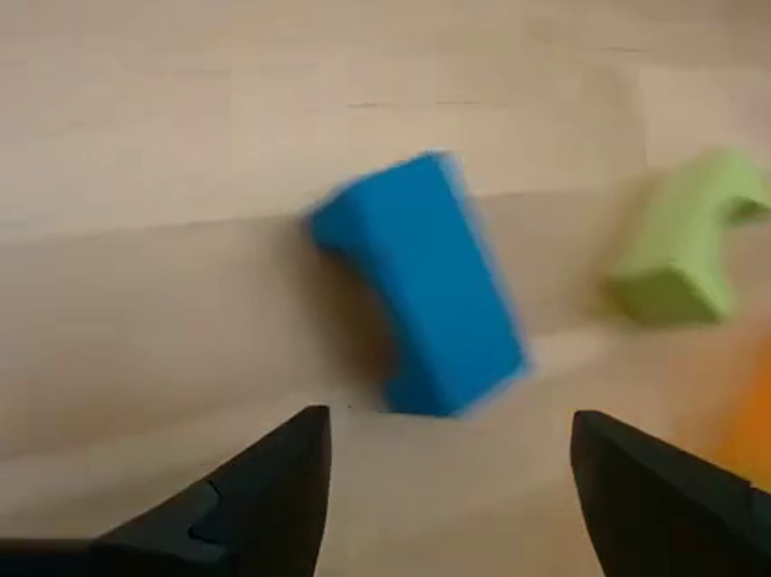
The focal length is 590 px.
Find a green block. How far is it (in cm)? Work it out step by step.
Position in the image: (671, 290)
Endpoints: (652, 325), (747, 158)
Apparent span = √((747 − 652)² + (325 − 158)²) = 192 px
Actual span ≈ 6.5 cm
Distance from the camera = focal length × actual span ÷ apparent span = 590 × 6.5 ÷ 192 = 20.0 cm
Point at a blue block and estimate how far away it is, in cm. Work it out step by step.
Position in the image: (396, 221)
Endpoints: (372, 175), (473, 401)
Apparent span = √((473 − 372)² + (401 − 175)²) = 248 px
Actual span ≈ 5.9 cm
Distance from the camera = focal length × actual span ÷ apparent span = 590 × 5.9 ÷ 248 = 14.0 cm
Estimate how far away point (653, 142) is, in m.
0.227
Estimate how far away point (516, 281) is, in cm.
19.0
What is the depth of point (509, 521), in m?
0.181
